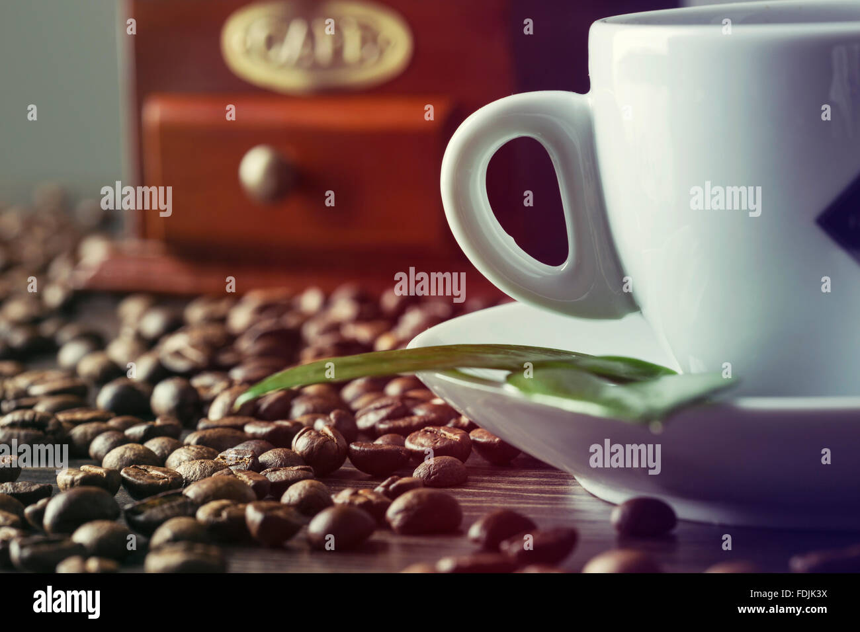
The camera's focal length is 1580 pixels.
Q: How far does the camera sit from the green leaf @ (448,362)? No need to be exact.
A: It's roughly 24 centimeters from the lens.
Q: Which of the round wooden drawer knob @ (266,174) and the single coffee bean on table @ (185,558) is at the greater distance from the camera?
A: The round wooden drawer knob is farther.
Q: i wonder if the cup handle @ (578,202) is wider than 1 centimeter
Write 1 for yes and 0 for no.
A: 1
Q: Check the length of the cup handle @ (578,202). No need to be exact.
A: I'd put the cup handle @ (578,202) at 4 centimeters.
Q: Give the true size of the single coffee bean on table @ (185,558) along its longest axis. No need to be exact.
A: Around 1 centimeter, longest side.
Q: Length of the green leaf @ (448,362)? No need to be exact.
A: My estimate is 7 centimeters.
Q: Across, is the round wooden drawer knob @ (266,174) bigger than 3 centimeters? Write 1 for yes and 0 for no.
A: 0
